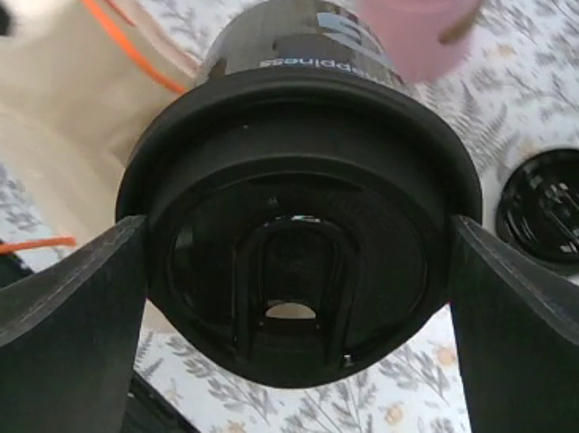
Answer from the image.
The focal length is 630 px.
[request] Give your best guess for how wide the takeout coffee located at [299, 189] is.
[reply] Just about 77 mm.
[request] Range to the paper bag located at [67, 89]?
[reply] Maybe 403 mm.
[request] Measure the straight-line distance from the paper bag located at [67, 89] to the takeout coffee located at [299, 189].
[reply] About 315 mm, straight-line.
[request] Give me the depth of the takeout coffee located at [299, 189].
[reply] Depth: 132 mm.
